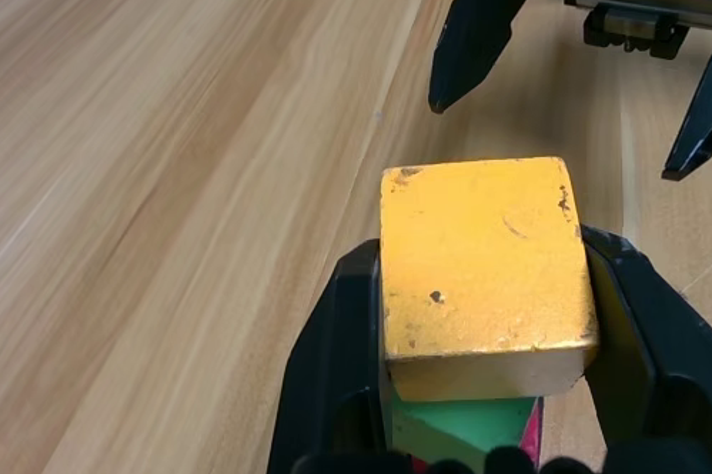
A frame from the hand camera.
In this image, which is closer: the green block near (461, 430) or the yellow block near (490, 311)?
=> yellow block
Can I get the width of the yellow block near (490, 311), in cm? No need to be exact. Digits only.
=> 4
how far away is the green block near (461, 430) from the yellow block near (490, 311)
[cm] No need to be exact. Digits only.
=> 4
